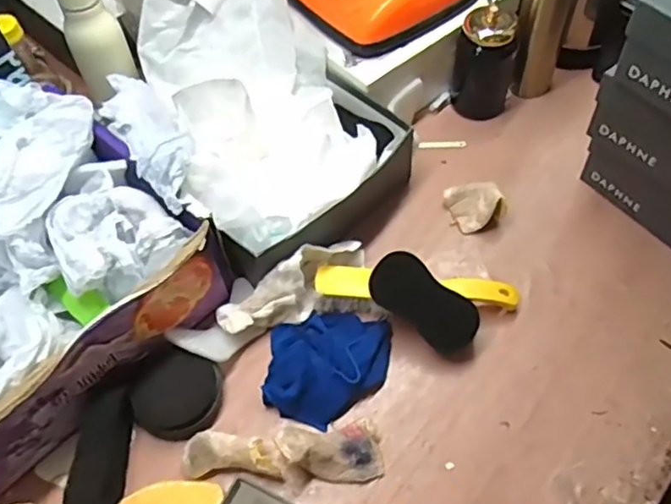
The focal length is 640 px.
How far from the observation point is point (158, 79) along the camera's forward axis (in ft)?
2.698

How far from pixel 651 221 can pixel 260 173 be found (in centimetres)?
46.6

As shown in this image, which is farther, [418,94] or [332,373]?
[418,94]

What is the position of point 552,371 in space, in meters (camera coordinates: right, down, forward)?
(0.237, 0.130, 0.687)

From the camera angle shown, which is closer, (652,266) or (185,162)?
(185,162)

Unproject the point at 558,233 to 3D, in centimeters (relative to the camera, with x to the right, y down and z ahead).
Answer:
(27.3, -2.2, 77.0)

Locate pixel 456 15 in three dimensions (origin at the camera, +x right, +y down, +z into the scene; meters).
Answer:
(0.162, -0.317, 0.848)

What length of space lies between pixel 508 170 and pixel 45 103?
22.14 inches

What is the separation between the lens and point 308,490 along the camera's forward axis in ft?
2.074

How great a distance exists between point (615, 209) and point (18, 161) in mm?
678

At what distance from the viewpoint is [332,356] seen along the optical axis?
677 millimetres

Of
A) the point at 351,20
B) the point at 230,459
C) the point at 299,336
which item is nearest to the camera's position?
the point at 230,459

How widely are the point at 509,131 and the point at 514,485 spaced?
470mm

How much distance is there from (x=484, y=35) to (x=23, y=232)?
0.575m

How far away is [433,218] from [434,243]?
3.6cm

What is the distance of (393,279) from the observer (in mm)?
673

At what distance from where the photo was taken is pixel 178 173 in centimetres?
62.9

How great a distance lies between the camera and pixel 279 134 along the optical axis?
775mm

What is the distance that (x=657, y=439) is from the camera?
0.630m

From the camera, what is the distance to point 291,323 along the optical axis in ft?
2.350

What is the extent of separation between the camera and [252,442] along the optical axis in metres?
0.620

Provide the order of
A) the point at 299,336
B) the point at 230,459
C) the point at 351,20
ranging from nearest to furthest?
the point at 230,459, the point at 299,336, the point at 351,20

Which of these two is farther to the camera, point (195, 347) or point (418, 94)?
point (418, 94)
